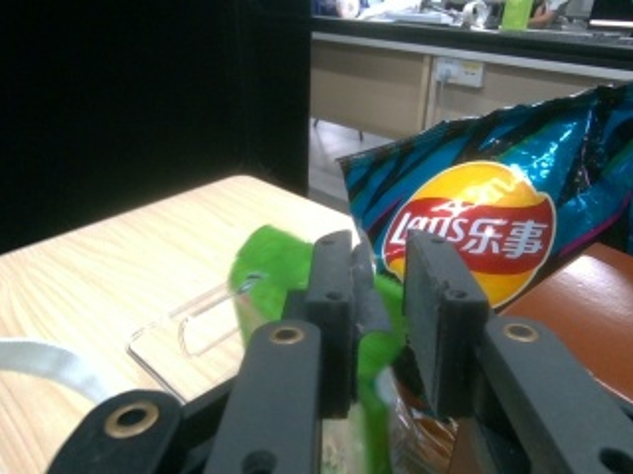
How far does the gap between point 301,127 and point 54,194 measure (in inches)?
28.55

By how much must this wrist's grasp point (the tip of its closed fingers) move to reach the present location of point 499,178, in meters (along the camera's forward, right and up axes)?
(0.038, 0.050, 0.028)

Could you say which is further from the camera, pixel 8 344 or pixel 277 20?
pixel 277 20

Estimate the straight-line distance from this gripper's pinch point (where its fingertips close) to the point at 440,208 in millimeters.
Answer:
60

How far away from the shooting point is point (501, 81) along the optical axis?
140.8cm

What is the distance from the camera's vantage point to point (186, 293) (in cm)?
41.3

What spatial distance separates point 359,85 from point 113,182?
3.378 feet

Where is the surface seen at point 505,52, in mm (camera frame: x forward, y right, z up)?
(917, 414, 405)

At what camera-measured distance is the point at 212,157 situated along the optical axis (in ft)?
4.904

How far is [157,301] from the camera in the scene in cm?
40.1

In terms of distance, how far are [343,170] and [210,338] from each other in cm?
20.1

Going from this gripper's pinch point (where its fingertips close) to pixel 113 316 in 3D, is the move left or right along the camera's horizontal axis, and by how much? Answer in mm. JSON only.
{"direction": "left", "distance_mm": 191}

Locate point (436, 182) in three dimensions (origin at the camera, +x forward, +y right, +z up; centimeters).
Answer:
(16.7, 4.7, 2.1)

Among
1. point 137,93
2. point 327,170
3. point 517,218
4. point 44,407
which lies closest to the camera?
point 517,218

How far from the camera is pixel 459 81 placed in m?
1.478

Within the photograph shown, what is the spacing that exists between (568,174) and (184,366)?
0.961 ft

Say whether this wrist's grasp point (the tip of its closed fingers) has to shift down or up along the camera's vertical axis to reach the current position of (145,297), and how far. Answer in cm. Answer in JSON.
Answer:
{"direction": "down", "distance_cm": 4.9}

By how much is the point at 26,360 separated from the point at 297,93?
1250 millimetres

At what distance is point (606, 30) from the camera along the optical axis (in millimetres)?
1476

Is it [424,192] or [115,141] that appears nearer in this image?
[424,192]

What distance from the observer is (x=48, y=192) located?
1.172 metres

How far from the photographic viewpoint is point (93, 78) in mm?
1152

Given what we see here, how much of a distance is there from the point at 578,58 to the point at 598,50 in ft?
0.116

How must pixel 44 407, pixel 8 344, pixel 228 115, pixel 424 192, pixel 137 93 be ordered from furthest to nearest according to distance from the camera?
1. pixel 228 115
2. pixel 137 93
3. pixel 44 407
4. pixel 8 344
5. pixel 424 192

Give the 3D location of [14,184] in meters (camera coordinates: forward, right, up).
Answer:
(1.109, -0.750, 0.131)

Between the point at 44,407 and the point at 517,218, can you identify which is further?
the point at 44,407

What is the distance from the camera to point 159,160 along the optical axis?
53.70 inches
